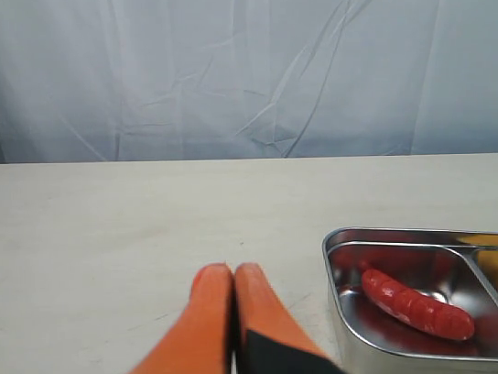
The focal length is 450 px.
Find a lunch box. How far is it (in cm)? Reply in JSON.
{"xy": [421, 369], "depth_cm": 29.7}
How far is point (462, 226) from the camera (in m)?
0.55
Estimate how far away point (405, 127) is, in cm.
79.2
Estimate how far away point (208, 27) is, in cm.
68.7
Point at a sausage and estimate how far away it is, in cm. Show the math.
Position in the image: (441, 319)
Edges: (408, 325), (422, 294)
Apparent span = sqrt((422 - 408)^2 + (325 - 294)^2) = 34 px
Physical span: about 2.9 cm
Distance = focal length * physical span / apparent span = 450 * 2.9 / 34 = 38.4 cm
